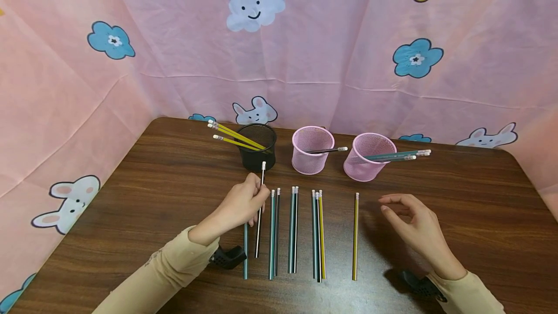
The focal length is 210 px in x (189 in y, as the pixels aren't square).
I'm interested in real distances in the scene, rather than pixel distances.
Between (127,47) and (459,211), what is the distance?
824 millimetres

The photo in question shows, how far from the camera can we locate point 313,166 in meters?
0.48

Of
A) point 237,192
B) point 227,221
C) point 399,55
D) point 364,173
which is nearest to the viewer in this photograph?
point 227,221

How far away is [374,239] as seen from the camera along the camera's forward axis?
42.1 centimetres

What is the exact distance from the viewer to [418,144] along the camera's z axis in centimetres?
57.5

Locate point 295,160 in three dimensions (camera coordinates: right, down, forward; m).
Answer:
(0.019, 0.011, 0.495)

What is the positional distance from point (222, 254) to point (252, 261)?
97mm

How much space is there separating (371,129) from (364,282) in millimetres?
389

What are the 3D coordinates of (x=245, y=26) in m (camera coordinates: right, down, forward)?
(-0.073, -0.252, 0.367)

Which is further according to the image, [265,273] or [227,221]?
[265,273]

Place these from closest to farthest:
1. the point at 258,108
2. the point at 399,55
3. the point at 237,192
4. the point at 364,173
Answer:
the point at 237,192 → the point at 399,55 → the point at 364,173 → the point at 258,108

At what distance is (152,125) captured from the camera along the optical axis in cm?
59.5

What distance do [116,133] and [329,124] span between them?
20.42 inches

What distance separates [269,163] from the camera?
52.0 cm

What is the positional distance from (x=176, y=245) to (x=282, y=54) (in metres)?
0.41

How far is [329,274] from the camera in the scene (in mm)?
372

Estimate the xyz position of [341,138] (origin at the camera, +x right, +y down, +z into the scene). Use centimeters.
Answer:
(15.6, -5.7, 59.8)

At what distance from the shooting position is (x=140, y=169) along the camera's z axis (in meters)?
0.50

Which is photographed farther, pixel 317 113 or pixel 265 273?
pixel 317 113

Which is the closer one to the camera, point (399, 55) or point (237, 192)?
point (237, 192)

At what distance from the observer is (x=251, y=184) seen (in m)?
0.36

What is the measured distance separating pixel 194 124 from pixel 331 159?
399 millimetres

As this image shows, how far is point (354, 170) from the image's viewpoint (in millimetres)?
507
